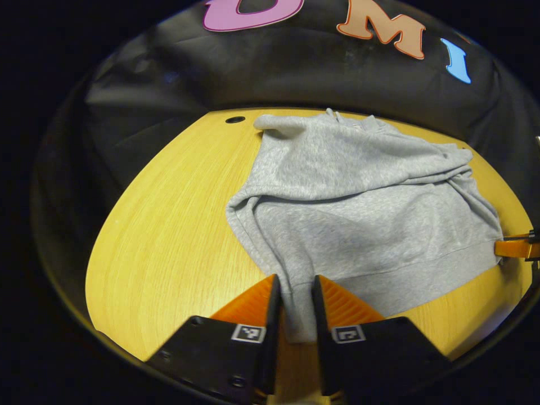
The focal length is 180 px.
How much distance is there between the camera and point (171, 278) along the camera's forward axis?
0.497 ft

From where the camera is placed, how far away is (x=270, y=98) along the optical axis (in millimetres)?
471

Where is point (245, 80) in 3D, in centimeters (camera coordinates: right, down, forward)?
(-9.0, -40.2, 41.2)

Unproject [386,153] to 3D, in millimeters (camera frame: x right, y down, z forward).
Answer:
(159, -80, 203)

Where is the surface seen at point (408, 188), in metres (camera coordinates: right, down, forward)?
(0.190, -0.024, 0.195)

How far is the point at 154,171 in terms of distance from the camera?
0.295 meters

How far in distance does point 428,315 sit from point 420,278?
1.98 inches

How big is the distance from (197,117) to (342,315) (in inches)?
26.81

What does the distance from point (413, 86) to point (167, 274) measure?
765 millimetres

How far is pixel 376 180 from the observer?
0.198m

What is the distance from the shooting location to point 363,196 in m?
0.192

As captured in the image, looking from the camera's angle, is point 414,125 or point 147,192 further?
point 414,125

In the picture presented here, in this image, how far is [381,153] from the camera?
0.665ft

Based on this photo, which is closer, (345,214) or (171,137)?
(345,214)

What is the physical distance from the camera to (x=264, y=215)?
0.598 ft

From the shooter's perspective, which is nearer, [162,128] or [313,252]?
[313,252]

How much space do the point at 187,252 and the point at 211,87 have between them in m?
0.539

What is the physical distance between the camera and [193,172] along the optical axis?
0.275 m

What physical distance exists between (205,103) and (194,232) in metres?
0.531

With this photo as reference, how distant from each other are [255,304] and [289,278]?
0.047m

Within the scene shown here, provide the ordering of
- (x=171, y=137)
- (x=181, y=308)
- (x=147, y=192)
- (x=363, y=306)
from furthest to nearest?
(x=171, y=137) > (x=147, y=192) > (x=181, y=308) > (x=363, y=306)

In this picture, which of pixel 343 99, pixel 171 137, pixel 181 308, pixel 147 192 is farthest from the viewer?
pixel 171 137

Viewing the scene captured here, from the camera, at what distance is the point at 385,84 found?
0.353 metres
